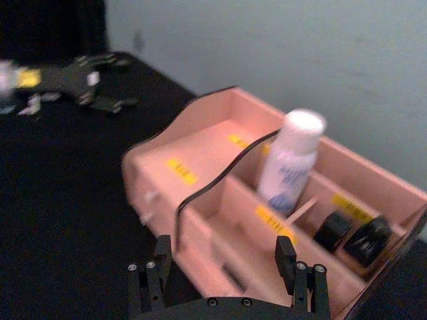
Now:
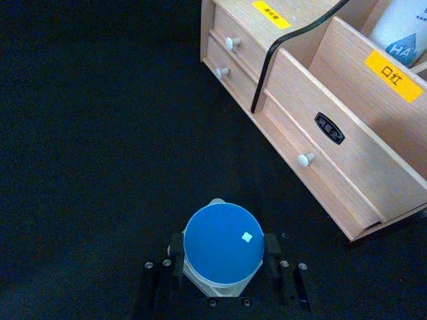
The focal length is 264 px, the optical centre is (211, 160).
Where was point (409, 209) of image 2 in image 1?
out of view
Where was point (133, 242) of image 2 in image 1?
out of view
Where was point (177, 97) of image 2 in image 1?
[105, 245]
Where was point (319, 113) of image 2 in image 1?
[223, 264]
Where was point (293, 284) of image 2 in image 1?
on the gripper
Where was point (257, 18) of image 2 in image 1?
[169, 176]
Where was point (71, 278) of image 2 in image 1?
out of view
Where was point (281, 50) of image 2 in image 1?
[186, 210]
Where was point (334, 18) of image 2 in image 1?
[227, 178]
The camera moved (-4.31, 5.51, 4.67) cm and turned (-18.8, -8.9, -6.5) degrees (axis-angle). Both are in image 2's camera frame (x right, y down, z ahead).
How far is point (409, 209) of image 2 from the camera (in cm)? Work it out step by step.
Match in image 1: out of view, so can't triangulate
Estimated depth ≈ 17.5 cm
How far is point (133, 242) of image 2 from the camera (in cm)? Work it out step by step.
Match in image 1: out of view, so can't triangulate
Estimated depth ≈ 21.9 cm
